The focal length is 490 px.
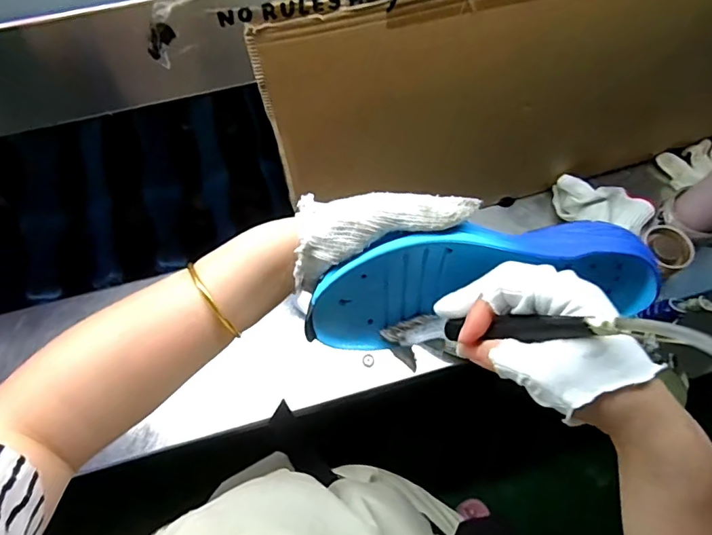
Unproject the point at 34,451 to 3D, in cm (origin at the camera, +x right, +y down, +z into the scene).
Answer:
(-18.0, 10.3, 27.6)

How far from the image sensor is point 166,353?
30.7cm

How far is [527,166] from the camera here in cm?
69.9

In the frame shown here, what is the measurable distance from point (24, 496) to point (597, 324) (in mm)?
302

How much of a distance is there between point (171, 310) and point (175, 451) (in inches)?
15.21

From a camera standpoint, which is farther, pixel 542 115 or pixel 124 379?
pixel 542 115

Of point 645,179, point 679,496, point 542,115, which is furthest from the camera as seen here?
point 645,179

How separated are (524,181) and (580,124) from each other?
0.111 metres

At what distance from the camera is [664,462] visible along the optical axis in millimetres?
245

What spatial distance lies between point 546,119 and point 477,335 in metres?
0.452

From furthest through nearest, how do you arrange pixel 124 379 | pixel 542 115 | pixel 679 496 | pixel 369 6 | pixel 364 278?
pixel 542 115 > pixel 369 6 > pixel 364 278 > pixel 124 379 > pixel 679 496

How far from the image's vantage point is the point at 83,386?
283 mm

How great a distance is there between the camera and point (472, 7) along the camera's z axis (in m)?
0.402

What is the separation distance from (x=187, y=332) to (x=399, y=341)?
0.467ft

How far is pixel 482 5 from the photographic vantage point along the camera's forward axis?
404 mm

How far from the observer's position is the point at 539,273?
0.996 ft

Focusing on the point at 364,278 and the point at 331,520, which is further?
the point at 364,278

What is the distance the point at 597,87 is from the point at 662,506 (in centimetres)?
49.9

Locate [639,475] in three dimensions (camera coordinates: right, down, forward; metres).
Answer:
(0.149, 0.109, 0.259)

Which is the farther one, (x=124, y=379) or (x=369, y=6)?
(x=369, y=6)

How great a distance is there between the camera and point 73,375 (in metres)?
0.284

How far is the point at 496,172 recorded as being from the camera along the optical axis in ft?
2.310

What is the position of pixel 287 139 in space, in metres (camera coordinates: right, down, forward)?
(-0.070, -0.131, 0.504)
